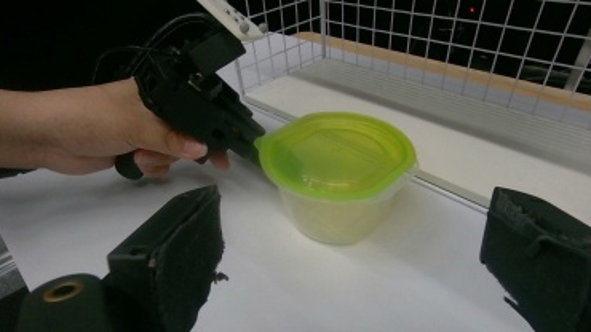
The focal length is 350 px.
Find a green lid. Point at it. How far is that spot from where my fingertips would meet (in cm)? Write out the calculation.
Where the fingertips would meet: pixel (344, 211), depth ≈ 11.2 cm
Green lid: pixel (337, 155), depth ≈ 24.9 cm
Forward = object depth − fingertip depth = 24.9 − 11.2 = 13.7 cm
Right of the fingertips ≈ 0.6 cm
Down from the fingertips ≈ -3.2 cm
Distance = √(forward² + right² + down²) = √(13.7² + 0.6² + (-3.2)²) = 14.1 cm
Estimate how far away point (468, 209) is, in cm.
27.9
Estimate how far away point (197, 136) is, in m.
0.26
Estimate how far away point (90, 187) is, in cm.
32.4
